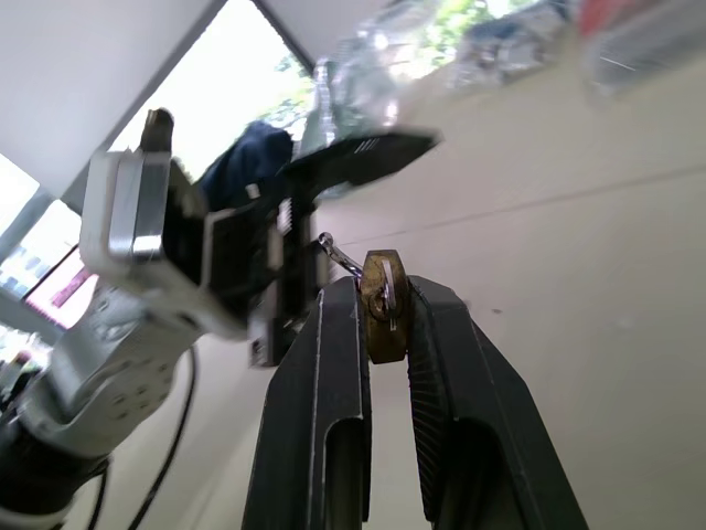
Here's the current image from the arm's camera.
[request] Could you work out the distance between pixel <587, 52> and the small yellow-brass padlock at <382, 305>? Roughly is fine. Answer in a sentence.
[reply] My estimate is 37 centimeters.
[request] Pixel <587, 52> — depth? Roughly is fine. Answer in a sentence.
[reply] Pixel <587, 52> sits about 35 centimeters away.
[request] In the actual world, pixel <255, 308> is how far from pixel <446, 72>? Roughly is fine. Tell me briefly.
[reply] Close to 48 centimeters.
